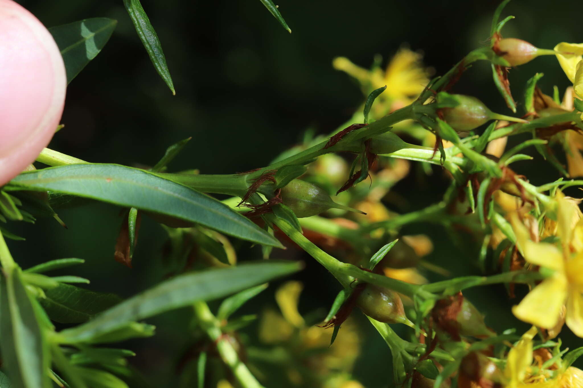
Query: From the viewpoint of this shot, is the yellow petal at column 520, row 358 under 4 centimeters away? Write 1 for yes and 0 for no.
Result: 0
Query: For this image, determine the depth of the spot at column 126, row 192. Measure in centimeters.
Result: 9.4 centimeters.
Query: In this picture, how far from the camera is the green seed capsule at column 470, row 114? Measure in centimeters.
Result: 9.7 centimeters.
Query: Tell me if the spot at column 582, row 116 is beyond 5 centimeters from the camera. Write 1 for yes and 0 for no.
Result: 1
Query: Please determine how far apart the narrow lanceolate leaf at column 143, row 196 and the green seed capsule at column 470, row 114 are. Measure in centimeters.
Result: 4.1 centimeters.
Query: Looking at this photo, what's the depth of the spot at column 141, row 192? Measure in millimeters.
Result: 95 millimeters.
